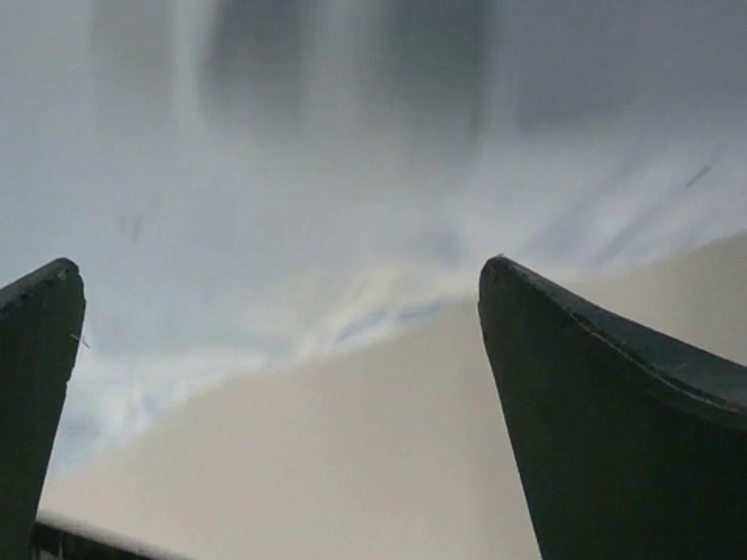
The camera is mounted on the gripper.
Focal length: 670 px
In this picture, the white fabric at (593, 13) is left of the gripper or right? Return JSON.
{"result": "right"}
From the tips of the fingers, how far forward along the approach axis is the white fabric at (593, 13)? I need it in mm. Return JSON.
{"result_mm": 180}
